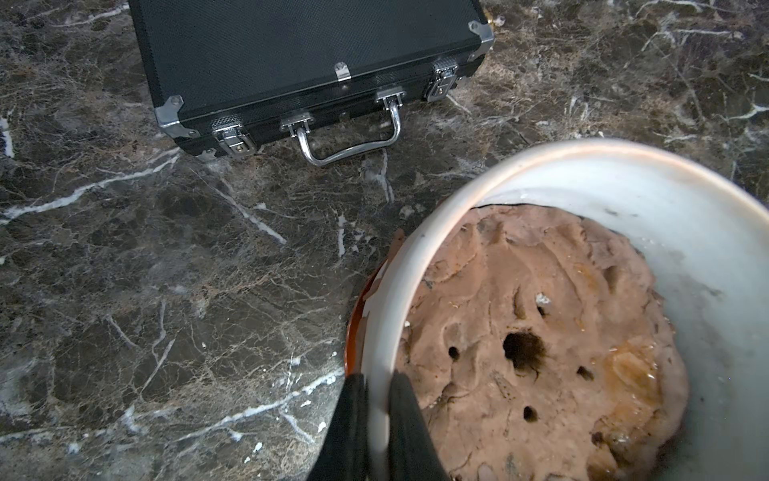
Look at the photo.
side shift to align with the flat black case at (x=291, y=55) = Left by 2.8 inches.
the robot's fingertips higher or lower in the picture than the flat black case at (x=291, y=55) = Lower.
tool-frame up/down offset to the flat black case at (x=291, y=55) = Up by 4.4 inches.
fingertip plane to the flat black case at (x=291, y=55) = 7.9 inches.
